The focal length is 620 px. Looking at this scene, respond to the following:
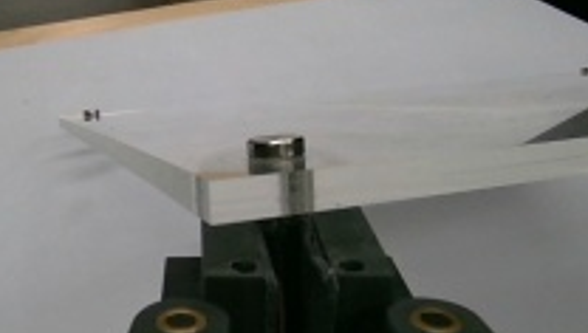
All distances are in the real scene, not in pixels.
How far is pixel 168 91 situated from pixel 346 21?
0.587 feet

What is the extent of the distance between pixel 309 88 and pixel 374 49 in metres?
0.085

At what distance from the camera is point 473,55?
0.468 metres

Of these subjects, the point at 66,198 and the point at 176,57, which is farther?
the point at 176,57

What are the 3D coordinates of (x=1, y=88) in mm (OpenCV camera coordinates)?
(-165, -44, 328)

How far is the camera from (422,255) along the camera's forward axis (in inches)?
11.32

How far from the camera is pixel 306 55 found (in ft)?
1.388

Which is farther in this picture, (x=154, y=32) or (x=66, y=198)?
(x=154, y=32)

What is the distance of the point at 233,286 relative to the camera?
7.6cm

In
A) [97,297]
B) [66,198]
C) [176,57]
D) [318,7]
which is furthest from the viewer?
[318,7]

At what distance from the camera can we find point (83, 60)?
1.204 ft

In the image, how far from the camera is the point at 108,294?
9.15 inches

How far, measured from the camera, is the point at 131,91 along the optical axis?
1.143ft

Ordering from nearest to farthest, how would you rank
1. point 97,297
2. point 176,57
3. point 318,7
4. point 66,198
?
point 97,297 < point 66,198 < point 176,57 < point 318,7

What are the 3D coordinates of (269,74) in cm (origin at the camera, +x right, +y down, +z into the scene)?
(-1.7, -5.8, 39.3)

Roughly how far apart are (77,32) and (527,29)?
354mm

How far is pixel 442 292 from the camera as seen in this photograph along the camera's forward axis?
0.892 feet

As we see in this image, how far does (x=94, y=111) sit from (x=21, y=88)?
48mm

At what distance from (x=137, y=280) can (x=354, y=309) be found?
181 mm

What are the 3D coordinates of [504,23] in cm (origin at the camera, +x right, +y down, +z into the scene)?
(16.7, -11.5, 52.7)

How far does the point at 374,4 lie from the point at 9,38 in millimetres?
285

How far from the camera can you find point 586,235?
32.4cm
